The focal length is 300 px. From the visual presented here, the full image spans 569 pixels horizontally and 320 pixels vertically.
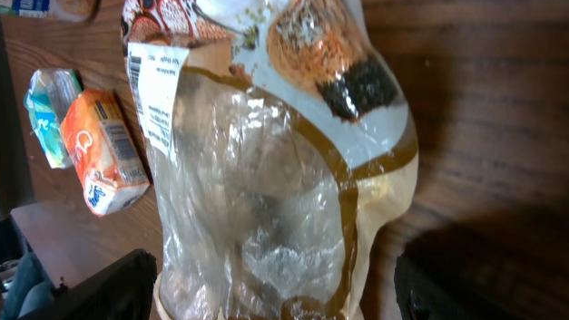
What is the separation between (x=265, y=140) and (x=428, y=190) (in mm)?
51

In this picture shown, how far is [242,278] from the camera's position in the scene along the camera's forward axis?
0.110m

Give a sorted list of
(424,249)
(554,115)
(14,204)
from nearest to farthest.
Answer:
(554,115) < (424,249) < (14,204)

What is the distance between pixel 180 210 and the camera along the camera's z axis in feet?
0.396

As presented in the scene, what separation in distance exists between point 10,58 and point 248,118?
18.20 inches

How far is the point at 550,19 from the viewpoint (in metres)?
0.064

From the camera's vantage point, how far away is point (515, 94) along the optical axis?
7.0cm

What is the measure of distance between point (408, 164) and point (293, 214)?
0.037 meters

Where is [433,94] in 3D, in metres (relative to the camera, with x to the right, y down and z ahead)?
(0.041, -0.018, 0.082)

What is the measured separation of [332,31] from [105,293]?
84 mm

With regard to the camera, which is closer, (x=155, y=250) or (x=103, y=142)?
(x=103, y=142)

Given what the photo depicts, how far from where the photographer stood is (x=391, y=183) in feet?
0.255

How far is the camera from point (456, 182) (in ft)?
0.272

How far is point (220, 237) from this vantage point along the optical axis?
0.110 meters

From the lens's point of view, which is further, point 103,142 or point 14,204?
point 14,204

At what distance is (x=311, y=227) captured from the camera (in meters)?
0.091

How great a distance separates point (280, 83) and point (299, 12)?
20mm

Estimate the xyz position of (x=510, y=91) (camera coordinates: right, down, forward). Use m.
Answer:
(0.055, -0.017, 0.071)

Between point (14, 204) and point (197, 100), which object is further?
point (14, 204)

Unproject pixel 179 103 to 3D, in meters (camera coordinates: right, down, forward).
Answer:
(-0.036, -0.019, 0.099)

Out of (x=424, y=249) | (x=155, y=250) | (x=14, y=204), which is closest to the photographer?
(x=424, y=249)

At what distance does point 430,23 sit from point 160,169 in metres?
0.110

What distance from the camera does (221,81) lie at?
8.8cm
